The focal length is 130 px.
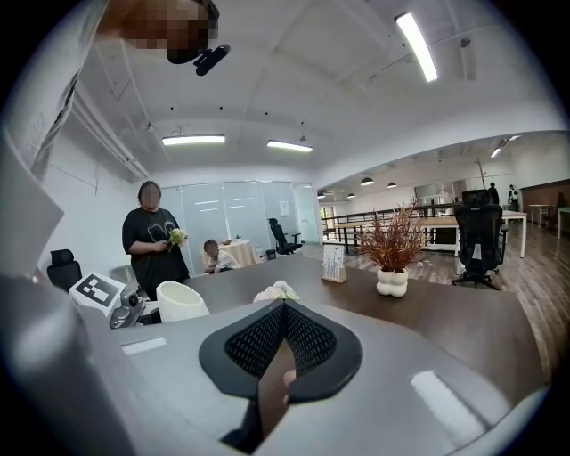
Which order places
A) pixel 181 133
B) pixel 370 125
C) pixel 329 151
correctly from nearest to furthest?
pixel 181 133, pixel 370 125, pixel 329 151

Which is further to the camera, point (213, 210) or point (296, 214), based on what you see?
point (296, 214)

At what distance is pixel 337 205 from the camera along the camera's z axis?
224.21 inches

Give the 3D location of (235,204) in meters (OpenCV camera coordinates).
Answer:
(-1.326, -0.703, 3.421)

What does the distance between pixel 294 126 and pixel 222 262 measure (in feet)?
11.965

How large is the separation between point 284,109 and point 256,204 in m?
2.530

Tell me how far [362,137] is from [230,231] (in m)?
4.292

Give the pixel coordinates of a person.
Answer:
(157, 240)

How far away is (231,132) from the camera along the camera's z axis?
110.60 inches

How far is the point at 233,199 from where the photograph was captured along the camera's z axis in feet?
11.175

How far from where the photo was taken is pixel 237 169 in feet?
11.359

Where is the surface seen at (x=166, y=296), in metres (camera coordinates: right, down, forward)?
(-0.149, 0.082, 0.125)

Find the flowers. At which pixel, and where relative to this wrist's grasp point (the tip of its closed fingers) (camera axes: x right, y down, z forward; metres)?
(276, 291), offset (-0.015, 0.098, 0.211)

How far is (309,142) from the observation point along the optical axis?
374.8 centimetres

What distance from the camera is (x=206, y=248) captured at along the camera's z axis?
1.968m

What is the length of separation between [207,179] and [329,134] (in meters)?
3.867

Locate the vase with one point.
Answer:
(181, 301)

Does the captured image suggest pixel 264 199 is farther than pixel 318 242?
No

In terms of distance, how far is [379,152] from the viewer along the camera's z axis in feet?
8.472

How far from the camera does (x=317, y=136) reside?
355.1 cm
